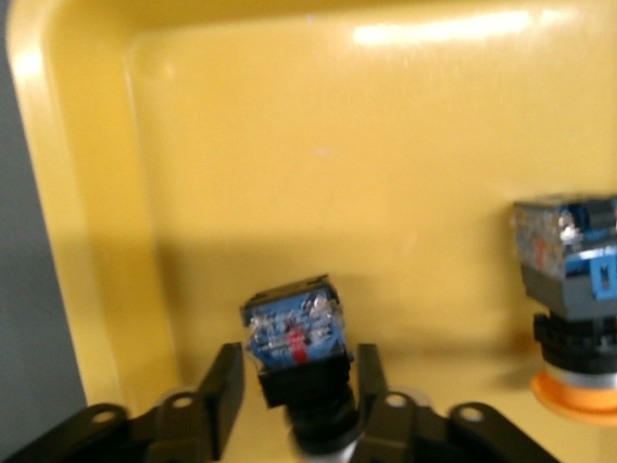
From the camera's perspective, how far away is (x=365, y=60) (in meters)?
0.16

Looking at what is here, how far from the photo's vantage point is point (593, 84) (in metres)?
0.16

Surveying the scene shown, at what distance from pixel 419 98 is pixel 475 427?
11.6cm

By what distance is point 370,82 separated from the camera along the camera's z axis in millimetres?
160

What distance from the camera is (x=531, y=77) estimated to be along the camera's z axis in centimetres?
15.7

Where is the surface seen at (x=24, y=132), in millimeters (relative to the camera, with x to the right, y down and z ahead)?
(-117, -41, 173)

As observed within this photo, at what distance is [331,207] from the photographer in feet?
0.56

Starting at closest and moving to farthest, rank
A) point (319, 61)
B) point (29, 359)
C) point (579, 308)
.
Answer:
point (579, 308) → point (319, 61) → point (29, 359)

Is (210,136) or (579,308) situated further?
(210,136)

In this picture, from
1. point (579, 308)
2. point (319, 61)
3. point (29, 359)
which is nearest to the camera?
point (579, 308)

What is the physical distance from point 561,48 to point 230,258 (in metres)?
0.15

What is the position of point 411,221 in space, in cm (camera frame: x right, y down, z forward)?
(4.2, -0.4, 17.1)

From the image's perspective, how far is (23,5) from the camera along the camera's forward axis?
132 millimetres

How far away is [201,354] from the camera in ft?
0.62

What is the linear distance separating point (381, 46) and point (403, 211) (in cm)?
6.4

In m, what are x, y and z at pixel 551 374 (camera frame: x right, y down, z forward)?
(0.091, 0.053, 0.154)

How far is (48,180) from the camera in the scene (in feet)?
0.47

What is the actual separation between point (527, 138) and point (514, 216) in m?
0.03

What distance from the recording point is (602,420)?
0.468ft

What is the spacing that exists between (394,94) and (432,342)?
4.16 inches

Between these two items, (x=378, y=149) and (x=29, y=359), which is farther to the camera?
(x=29, y=359)

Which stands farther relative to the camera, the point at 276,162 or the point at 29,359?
the point at 29,359

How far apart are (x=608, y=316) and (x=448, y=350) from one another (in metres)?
0.06
